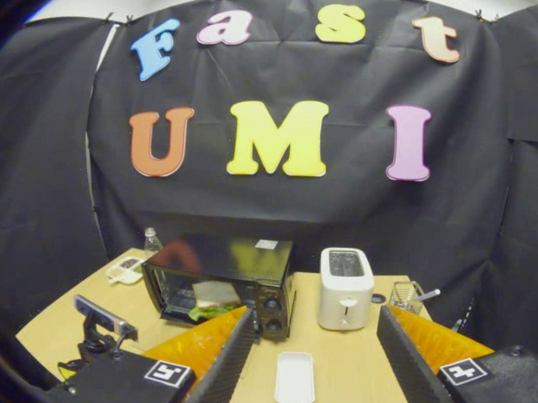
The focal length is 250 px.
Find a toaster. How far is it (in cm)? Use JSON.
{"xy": [345, 288], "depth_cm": 52.3}
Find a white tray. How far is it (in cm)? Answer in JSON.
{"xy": [294, 380], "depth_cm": 39.0}
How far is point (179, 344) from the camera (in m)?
0.094
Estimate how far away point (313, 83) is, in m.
0.767
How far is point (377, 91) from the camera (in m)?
0.746
